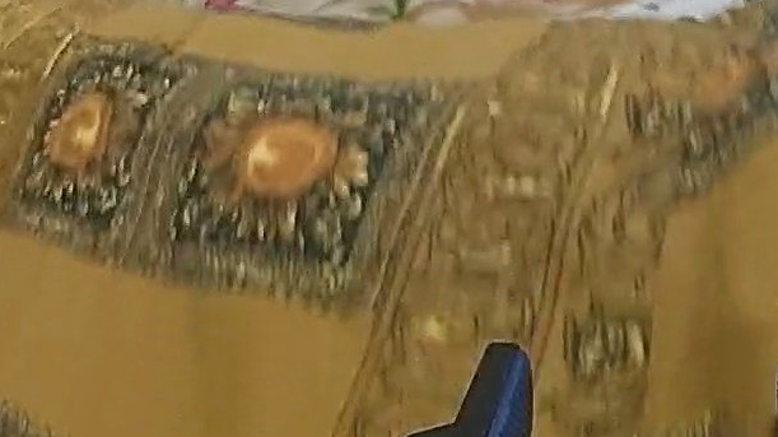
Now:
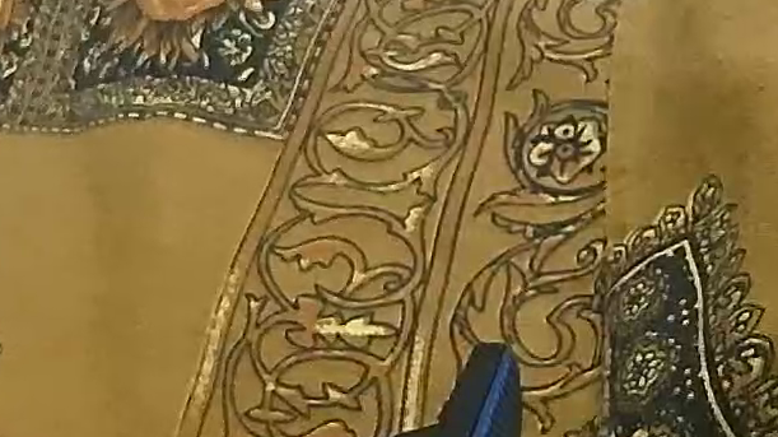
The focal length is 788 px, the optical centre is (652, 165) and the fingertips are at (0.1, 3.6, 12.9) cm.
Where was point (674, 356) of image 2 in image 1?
out of view
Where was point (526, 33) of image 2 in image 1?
[585, 237]
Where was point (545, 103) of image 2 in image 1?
[600, 308]
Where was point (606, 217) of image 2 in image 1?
[643, 423]
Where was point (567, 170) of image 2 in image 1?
[615, 374]
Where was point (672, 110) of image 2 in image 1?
[702, 340]
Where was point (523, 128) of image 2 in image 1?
[580, 330]
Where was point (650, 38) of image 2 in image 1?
[691, 256]
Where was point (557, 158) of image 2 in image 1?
[607, 362]
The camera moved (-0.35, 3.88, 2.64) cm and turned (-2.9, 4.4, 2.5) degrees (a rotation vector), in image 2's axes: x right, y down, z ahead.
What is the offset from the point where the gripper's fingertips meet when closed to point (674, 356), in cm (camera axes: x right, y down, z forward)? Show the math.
Match in image 1: out of view, so can't triangulate
Depth by eye ~ 10.8 cm
Right of the camera = (x - centre x) * depth / focal length = (674 - 652) * 10.8 / 788 = 0.3 cm
Down from the camera = (y - centre y) * depth / focal length = (356 - 165) * 10.8 / 788 = 2.6 cm
Offset = (right, down, depth) - fingertips = (0.3, 2.6, 10.8) - (0.1, 3.6, 12.9) = (0.2, -1.0, -2.1) cm
Between the fingers? maybe
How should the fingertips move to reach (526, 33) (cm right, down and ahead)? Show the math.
Match in image 1: (585, 237)
Lens distortion: small
With the camera's turn undone = (585, 237) rotated by (2.9, -4.4, -2.5) degrees = (526, 202)
Disparity in y = 202 - 33 = 169 px
Pixels from centre = 202 - 165 = 37 px
Depth = (focal length * move down - pixels from centre * move ahead) / disparity = (788 * 3.88 - 37 * 2.64) / 169 = (3057.44 - 97.68) / 169 = 2959.76 / 169 = 17.5 cm
Right of the camera = (x - centre x) * depth / focal length = (526 - 652) * 17.5 / 788 = -2.8 cm
Down from the camera = (y - centre y) * depth / focal length = (33 - 165) * 17.5 / 788 = -2.9 cm
Offset = (right, down, depth) - fingertips = (-2.8, -2.9, 17.5) - (0.1, 3.6, 12.9) = (-2.9, -6.5, 4.6) cm
Between the fingers? no
